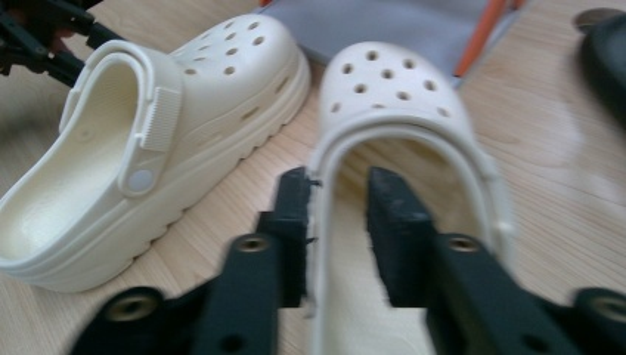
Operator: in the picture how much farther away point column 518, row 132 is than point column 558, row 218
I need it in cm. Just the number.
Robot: 3.9
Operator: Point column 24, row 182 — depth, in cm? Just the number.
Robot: 21.6
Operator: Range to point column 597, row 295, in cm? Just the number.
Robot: 5.7
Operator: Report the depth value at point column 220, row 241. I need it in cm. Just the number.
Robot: 22.6
